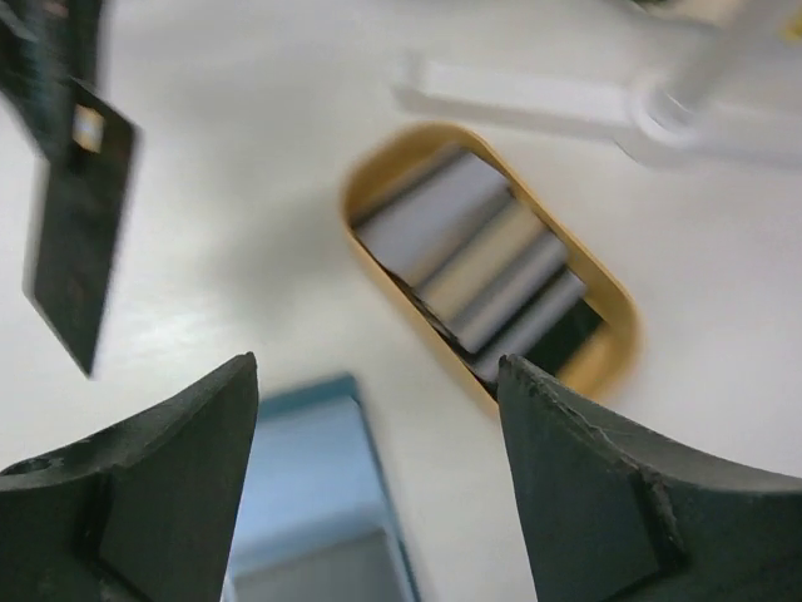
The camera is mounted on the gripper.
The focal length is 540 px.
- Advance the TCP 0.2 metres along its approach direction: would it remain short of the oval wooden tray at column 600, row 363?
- no
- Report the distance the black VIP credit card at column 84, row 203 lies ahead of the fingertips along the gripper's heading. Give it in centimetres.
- Around 4.4 centimetres to go.
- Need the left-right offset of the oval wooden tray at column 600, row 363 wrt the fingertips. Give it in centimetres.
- It comes to 13.1 centimetres to the right.
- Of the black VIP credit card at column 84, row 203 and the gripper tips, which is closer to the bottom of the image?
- The gripper tips are nearer the bottom of the image than the black VIP credit card at column 84, row 203.
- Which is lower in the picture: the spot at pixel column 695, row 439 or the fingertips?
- The spot at pixel column 695, row 439 is lower in the picture.
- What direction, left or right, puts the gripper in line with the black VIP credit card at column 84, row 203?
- I'm going with left.
